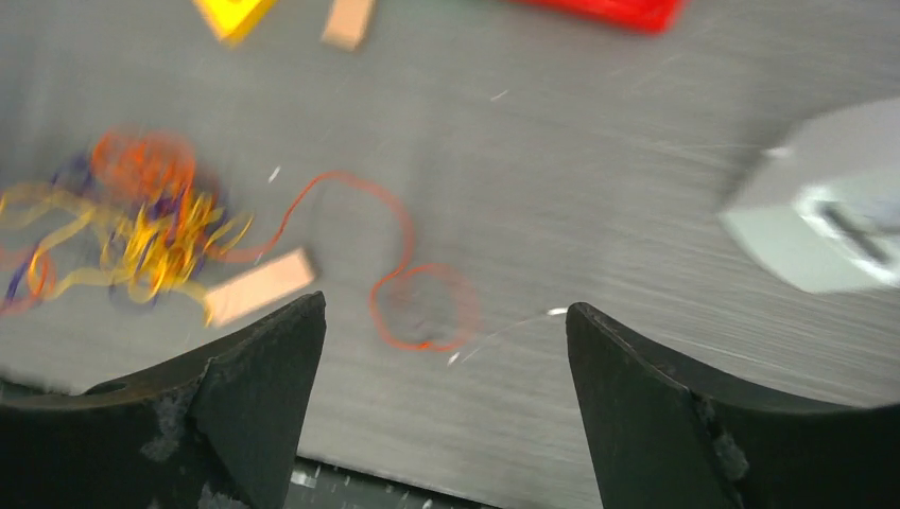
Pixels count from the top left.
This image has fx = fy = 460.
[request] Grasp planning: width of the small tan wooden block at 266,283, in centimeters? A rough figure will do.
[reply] 3
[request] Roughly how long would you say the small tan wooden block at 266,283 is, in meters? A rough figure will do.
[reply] 0.08
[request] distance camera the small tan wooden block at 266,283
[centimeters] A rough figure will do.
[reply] 32
